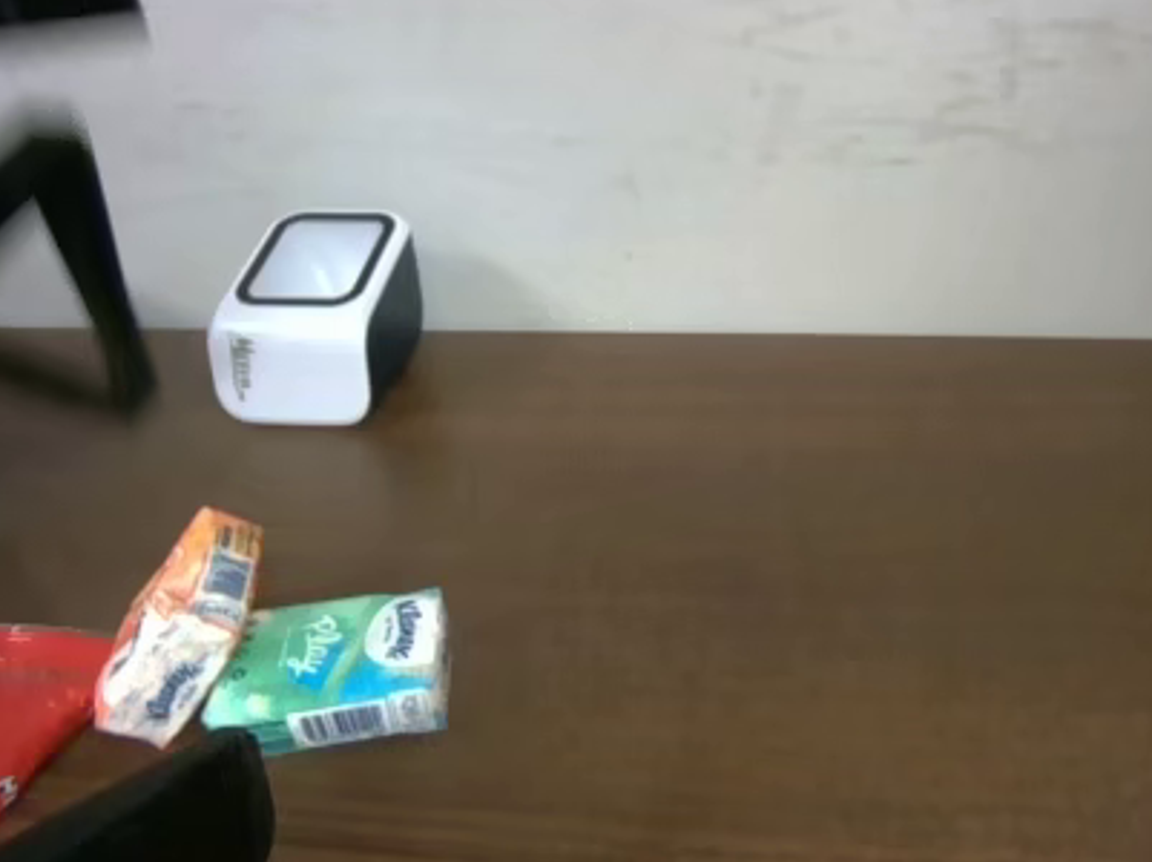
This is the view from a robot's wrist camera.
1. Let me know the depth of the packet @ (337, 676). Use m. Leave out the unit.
0.313
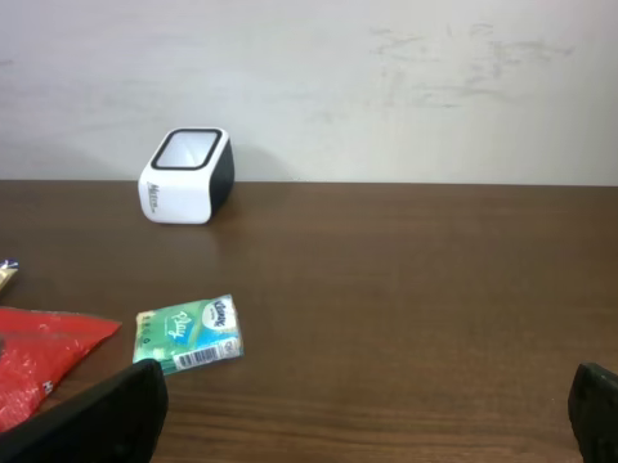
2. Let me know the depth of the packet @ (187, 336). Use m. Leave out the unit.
0.312
